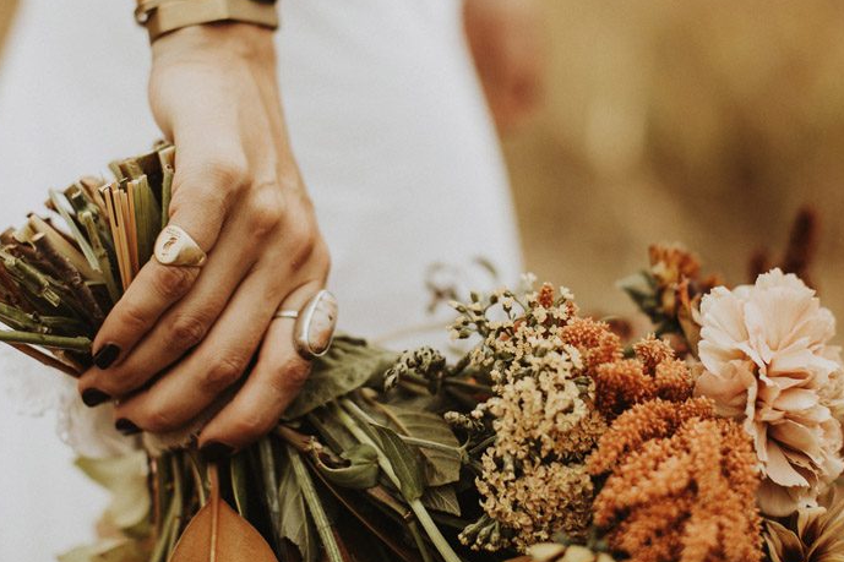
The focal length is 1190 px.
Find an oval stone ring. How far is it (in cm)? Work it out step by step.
Location: (314, 325)
Edges: (304, 358), (324, 290)
Apparent size = √((324 − 304)² + (358 − 290)²) = 71 px
True size ≈ 2.8 cm
Depth = focal length × true size / apparent size = 1190 × 2.8 / 71 = 46.9 cm
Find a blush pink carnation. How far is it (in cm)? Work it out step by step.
Location: (777, 382)
Edges: (752, 284), (809, 505)
Apparent size = √((809 − 752)² + (505 − 284)²) = 228 px
True size ≈ 8.2 cm
Depth = focal length × true size / apparent size = 1190 × 8.2 / 228 = 42.8 cm
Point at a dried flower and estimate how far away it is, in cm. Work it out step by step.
Location: (532, 423)
Edges: (527, 295), (534, 543)
Apparent size = √((534 − 527)² + (543 − 295)²) = 248 px
True size ≈ 8.8 cm
Depth = focal length × true size / apparent size = 1190 × 8.8 / 248 = 42.2 cm
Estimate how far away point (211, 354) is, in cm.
46.1
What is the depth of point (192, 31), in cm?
50.2
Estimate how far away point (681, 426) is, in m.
0.411
